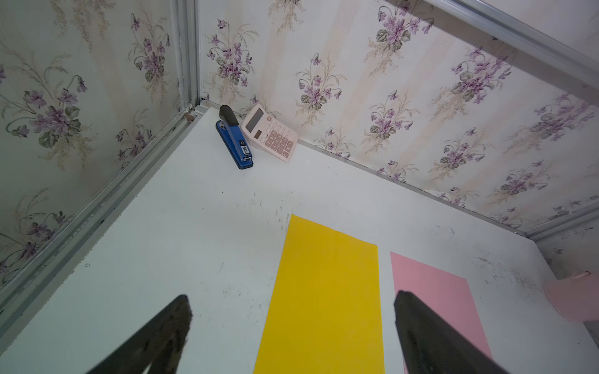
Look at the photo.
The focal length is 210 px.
Q1. In the tool frame, what's the up-or-down component of the offset to the yellow paper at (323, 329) from the tool axis?
[A] down: 10.7 inches
[B] up: 10.7 inches
A1. [A]

Q2. Tell me the along-axis distance from the gripper's tips to the yellow paper.
[A] 5.8 inches
[B] 1.7 inches
[C] 3.9 inches
[D] 2.6 inches
A2. [A]

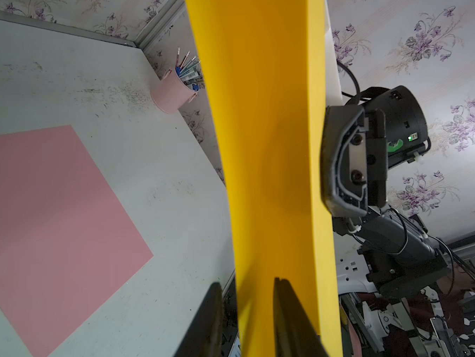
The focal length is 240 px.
Q3. Tell me the along-axis distance from the gripper's tips to the pink sheet at (24, 201).
[A] 9.1 inches
[B] 5.3 inches
A3. [A]

